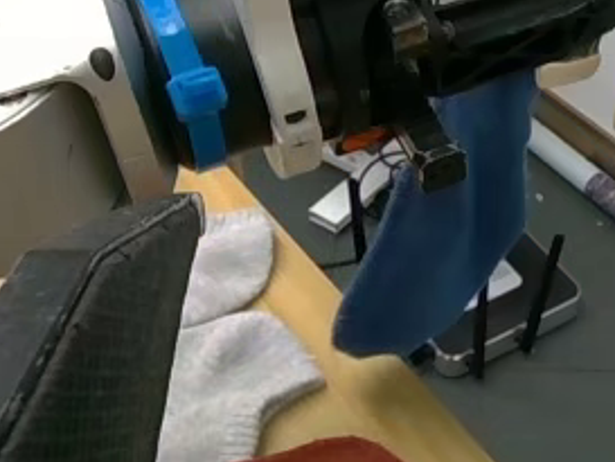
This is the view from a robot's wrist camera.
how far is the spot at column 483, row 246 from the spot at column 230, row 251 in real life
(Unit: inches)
6.5 inches
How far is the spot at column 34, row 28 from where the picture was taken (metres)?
0.195 metres
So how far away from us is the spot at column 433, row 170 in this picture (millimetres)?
213 millimetres
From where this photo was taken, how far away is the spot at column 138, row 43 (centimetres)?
20.2 centimetres
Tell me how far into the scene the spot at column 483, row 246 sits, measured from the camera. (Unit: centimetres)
32.4 centimetres
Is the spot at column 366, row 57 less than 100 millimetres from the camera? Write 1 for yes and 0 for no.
0
